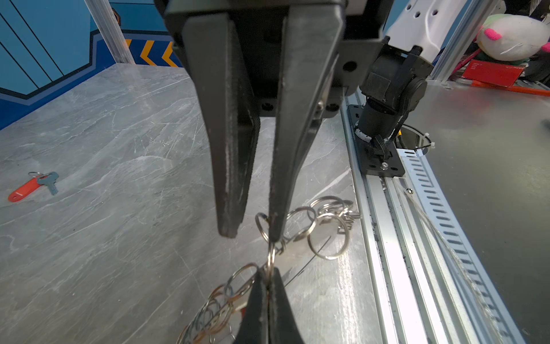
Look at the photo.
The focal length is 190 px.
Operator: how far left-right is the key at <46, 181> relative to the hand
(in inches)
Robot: 13.8 inches to the left, more or less.
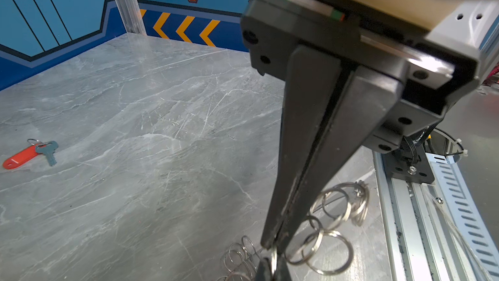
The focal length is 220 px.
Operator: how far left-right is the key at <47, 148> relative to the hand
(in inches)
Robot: 13.1 inches to the left, more or less.
